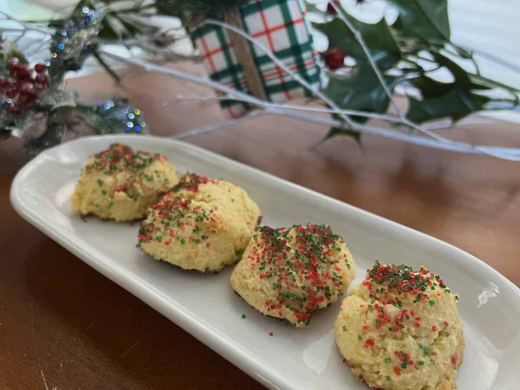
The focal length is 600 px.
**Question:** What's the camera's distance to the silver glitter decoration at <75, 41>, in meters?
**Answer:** 0.321 m

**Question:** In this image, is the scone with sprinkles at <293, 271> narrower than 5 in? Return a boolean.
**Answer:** true

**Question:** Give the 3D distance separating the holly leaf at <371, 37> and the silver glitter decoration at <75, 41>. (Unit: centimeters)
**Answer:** 16.0 cm

